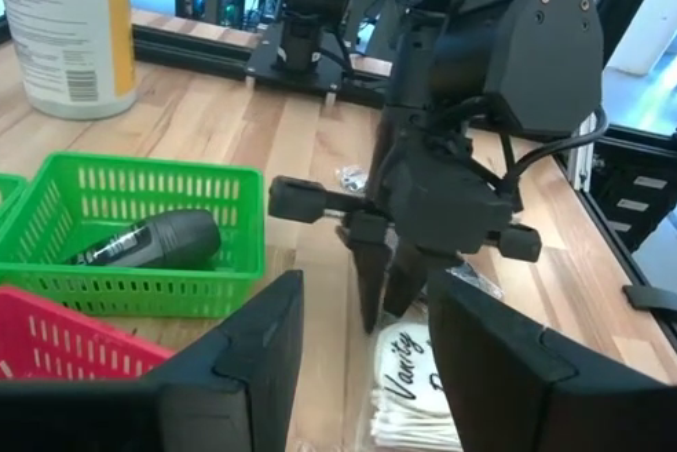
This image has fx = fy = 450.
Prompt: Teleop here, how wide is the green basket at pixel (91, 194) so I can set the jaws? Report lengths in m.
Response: 0.152

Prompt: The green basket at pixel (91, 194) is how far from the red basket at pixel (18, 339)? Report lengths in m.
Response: 0.127

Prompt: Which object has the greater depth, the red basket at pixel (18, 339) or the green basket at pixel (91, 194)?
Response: green basket

